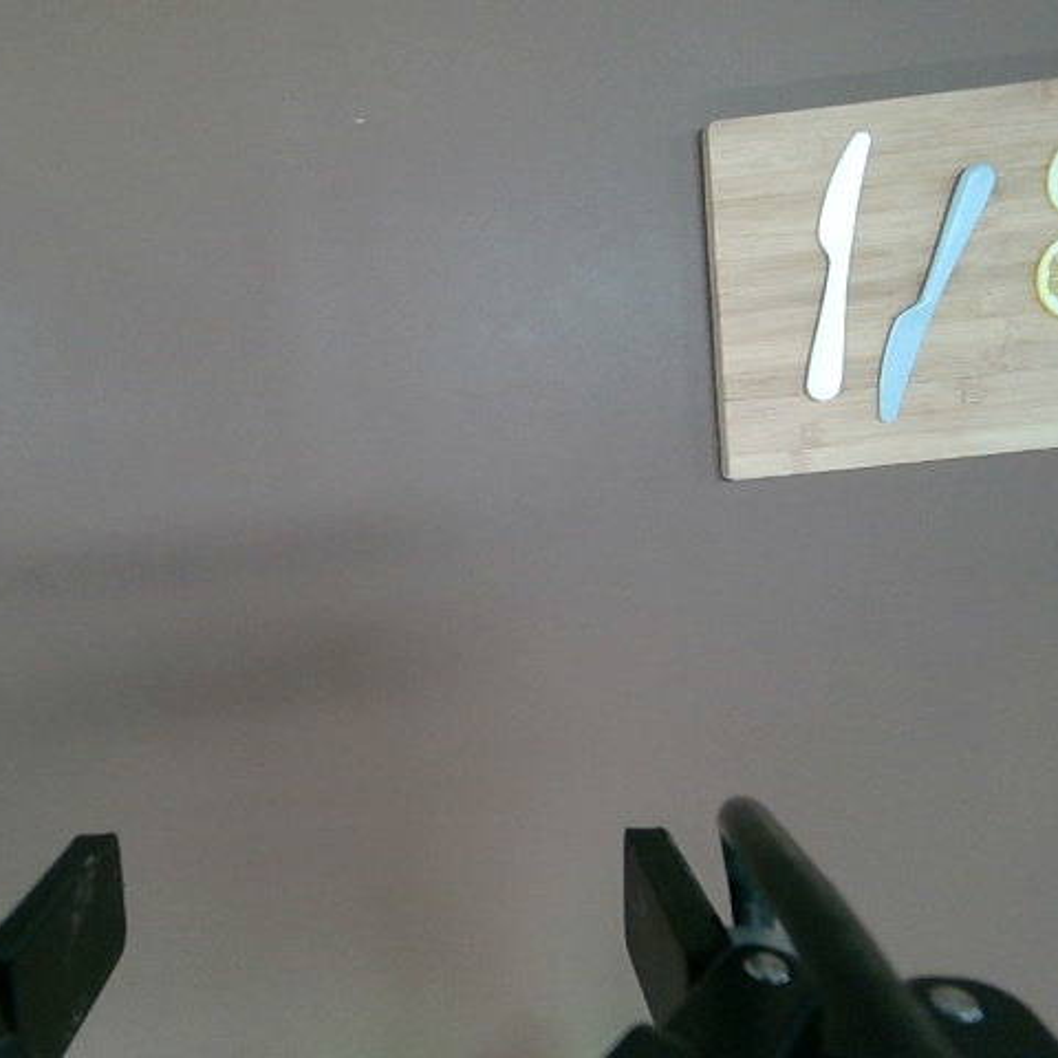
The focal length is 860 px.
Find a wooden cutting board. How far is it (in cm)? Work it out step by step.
Pixel: (1008, 375)
Edge pixels: (908, 97), (944, 457)
Size in pixels = sqrt((944 - 908)^2 + (457 - 97)^2) = 362 px
Actual size ≈ 23.9 cm
Distance = focal length * actual size / size in pixels = 860 * 23.9 / 362 = 56.8 cm
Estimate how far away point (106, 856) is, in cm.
14.2
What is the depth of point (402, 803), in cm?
64.7
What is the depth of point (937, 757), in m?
0.632
